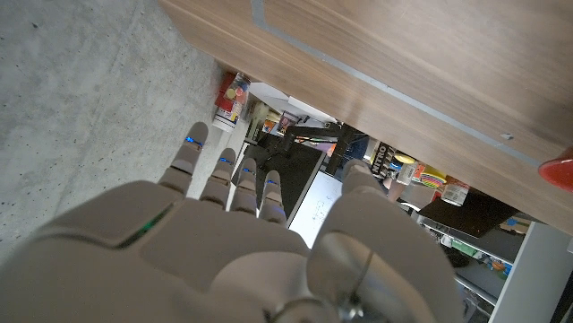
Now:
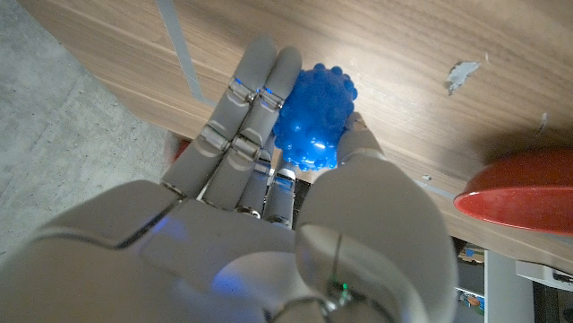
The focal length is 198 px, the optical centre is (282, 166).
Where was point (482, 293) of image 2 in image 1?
[511, 261]
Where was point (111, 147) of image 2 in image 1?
[168, 74]
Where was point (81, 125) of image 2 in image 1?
[144, 49]
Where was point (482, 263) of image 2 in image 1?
[522, 234]
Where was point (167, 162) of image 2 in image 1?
[213, 94]
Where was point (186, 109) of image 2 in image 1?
[242, 36]
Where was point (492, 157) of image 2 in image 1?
out of view
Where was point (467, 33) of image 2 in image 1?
out of view
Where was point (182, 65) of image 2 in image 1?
out of view
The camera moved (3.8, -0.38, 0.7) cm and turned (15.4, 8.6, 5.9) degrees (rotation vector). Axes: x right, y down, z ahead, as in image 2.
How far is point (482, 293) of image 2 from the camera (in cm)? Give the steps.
In image 1: (511, 261)
Lens distortion: small, but non-square pixels can throw off triangulation
Depth ~ 150.7 cm
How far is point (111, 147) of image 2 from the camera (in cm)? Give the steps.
In image 1: (168, 74)
Lens distortion: small, but non-square pixels can throw off triangulation
Depth ~ 50.2 cm
